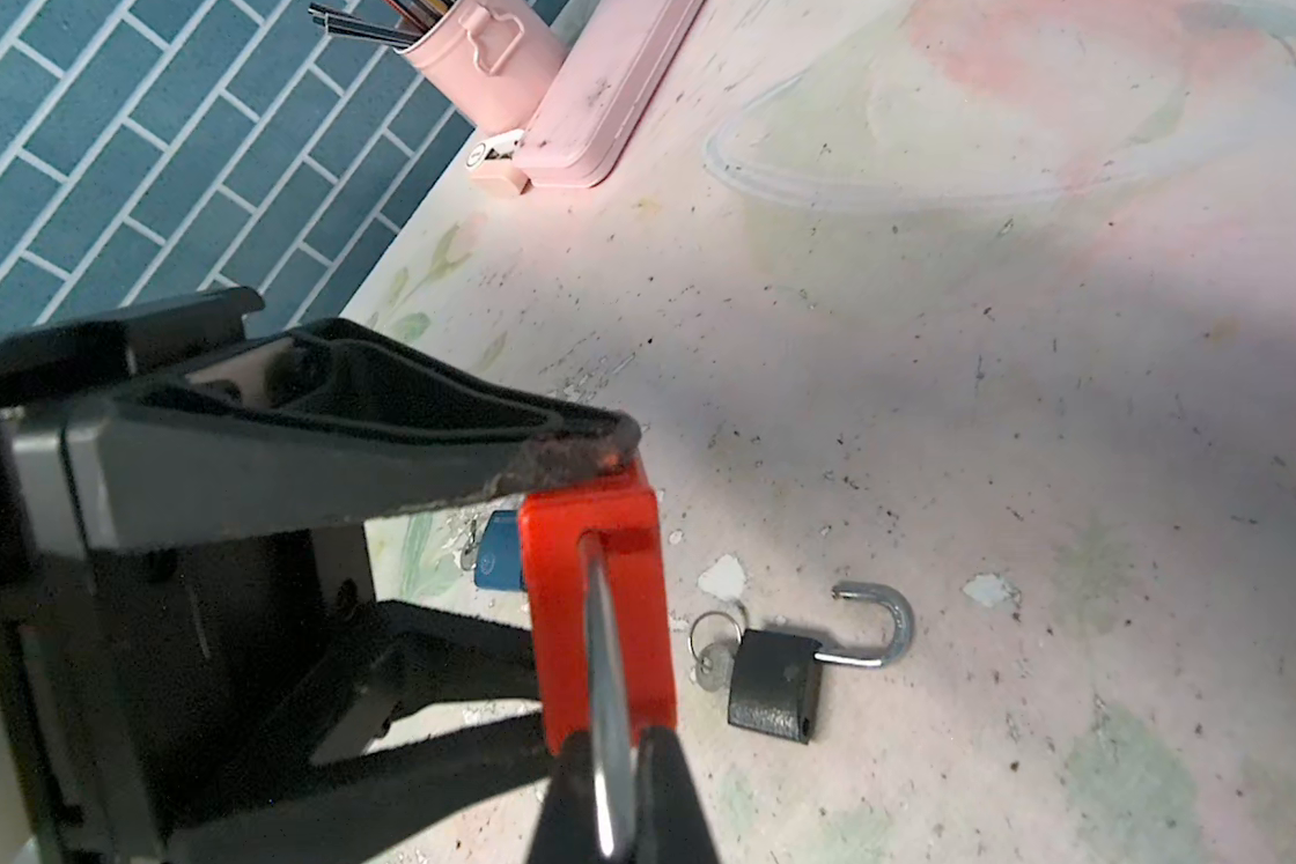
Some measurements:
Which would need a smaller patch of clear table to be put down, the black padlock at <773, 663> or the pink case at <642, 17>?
the black padlock
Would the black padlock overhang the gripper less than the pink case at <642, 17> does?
yes
